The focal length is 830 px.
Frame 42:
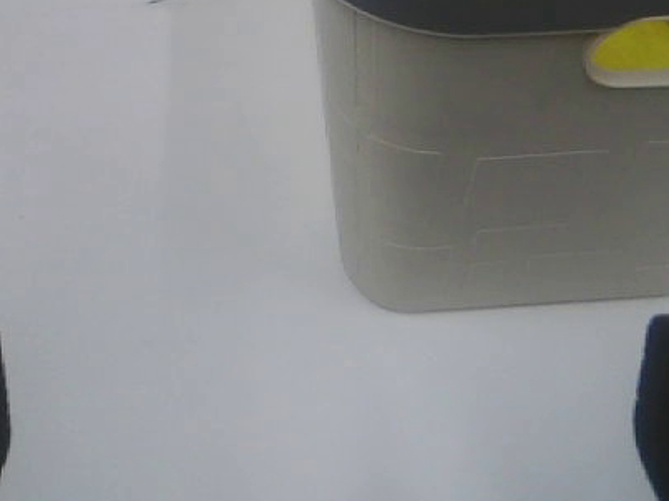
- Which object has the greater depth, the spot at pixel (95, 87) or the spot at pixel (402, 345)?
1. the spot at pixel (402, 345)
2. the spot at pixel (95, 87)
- 2. the spot at pixel (95, 87)
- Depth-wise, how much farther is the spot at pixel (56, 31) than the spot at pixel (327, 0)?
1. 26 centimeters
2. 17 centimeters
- 1. 26 centimeters
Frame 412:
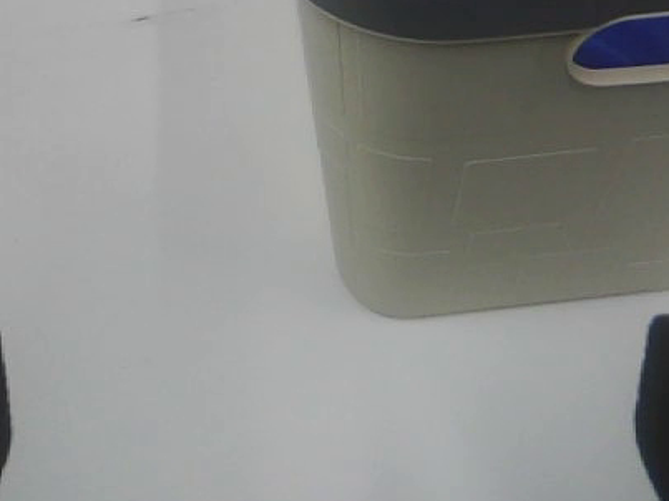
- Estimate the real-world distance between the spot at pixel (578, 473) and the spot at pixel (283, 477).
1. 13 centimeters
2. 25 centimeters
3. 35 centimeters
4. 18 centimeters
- 1. 13 centimeters
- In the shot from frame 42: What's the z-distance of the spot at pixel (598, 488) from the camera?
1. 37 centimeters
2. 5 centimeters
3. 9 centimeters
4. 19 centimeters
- 1. 37 centimeters
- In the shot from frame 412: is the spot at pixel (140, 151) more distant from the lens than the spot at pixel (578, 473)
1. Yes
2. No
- 1. Yes
